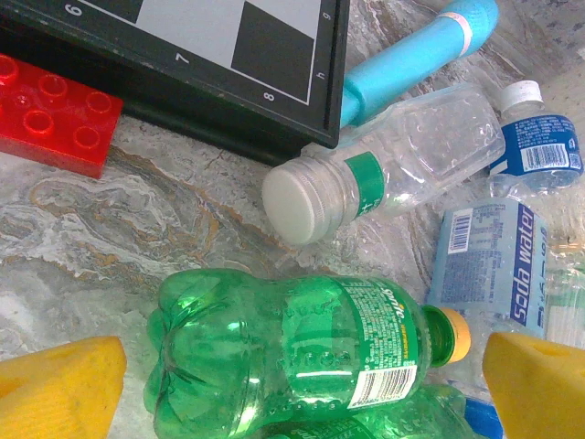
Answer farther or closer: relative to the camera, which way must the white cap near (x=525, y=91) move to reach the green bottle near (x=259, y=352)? closer
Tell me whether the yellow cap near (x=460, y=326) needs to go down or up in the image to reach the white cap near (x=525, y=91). up
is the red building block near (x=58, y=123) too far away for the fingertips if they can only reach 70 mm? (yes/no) yes
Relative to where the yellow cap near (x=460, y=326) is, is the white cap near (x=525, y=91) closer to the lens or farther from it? farther
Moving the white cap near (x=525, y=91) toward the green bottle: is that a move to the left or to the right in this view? left
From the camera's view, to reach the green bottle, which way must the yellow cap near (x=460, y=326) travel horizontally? left
